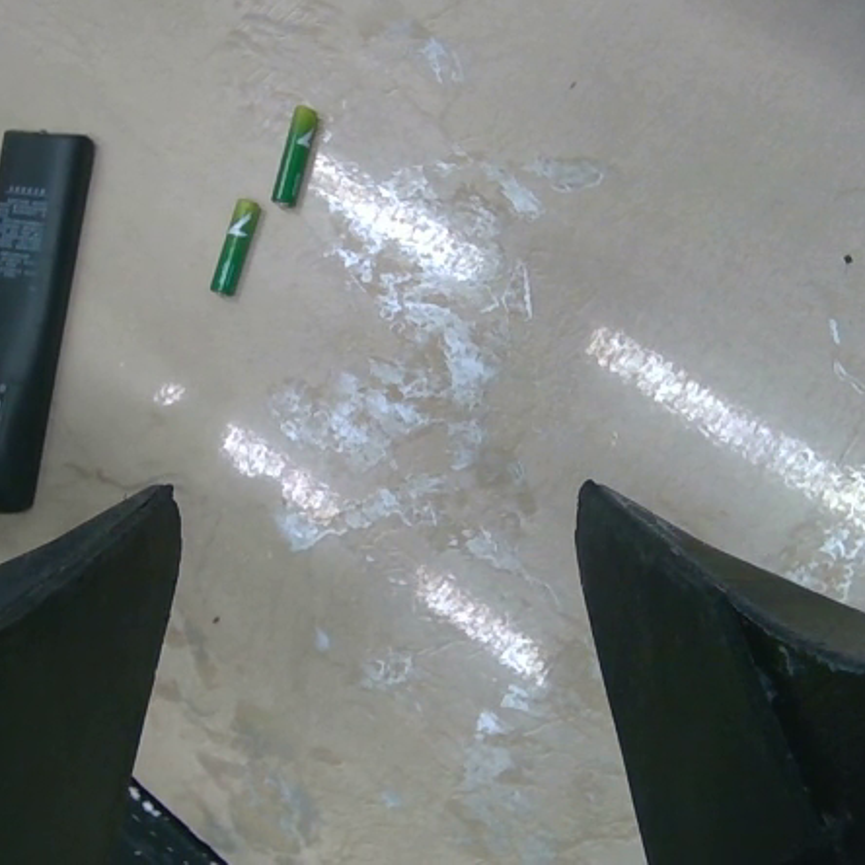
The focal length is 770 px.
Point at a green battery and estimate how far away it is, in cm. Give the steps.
Pixel: (302, 125)
Edge pixels: (283, 204), (308, 108)
Size in the image = sqrt((308 - 283)^2 + (204 - 108)^2) = 99 px
True size ≈ 4.4 cm
Depth = focal length * true size / size in the image = 770 * 4.4 / 99 = 34.2 cm
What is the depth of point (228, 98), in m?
0.35
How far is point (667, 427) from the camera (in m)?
0.30
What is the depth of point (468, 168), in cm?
32.2
